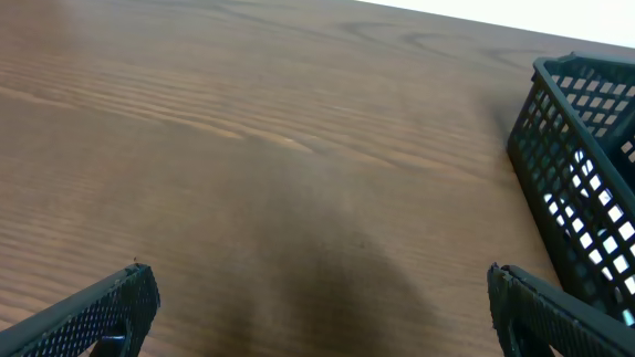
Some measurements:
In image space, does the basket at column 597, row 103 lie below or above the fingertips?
above
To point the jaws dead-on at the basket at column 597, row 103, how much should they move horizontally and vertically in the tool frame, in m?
0.256 meters right; 0.025 meters down
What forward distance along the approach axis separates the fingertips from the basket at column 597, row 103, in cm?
24.4 centimeters
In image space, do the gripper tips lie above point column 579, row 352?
yes
